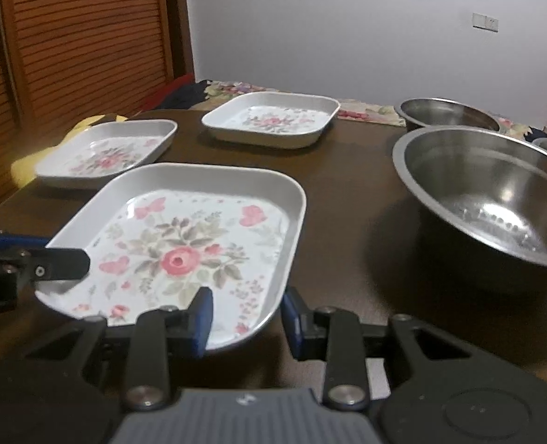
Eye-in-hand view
distant one of the spot at (442, 184), the smaller steel bowl at (449, 114) ... the smaller steel bowl at (449, 114)
distant one of the big steel bowl at (497, 197), the spot at (22, 103) ... the spot at (22, 103)
distant one of the spot at (418, 180), the medium floral plate at (107, 155) ... the medium floral plate at (107, 155)
distant one of the spot at (241, 375), the smaller floral plate at (272, 121) ... the smaller floral plate at (272, 121)
